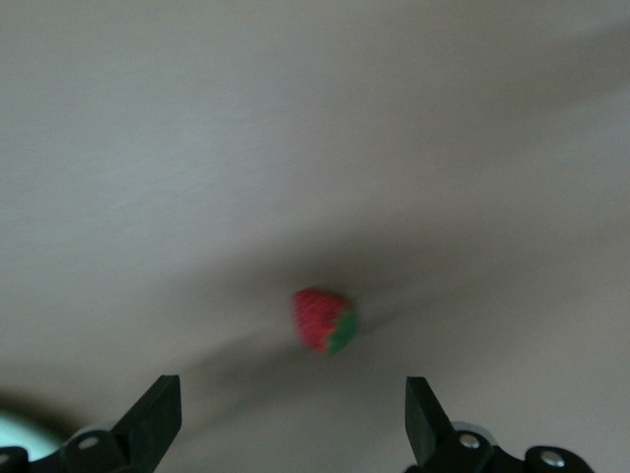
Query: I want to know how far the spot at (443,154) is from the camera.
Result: 0.233 m
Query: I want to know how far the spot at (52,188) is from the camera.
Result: 0.201 m
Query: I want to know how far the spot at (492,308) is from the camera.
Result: 0.245 m
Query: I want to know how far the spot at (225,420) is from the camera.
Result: 0.223 m
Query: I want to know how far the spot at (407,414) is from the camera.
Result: 0.147 m
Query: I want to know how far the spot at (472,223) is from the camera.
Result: 0.239 m
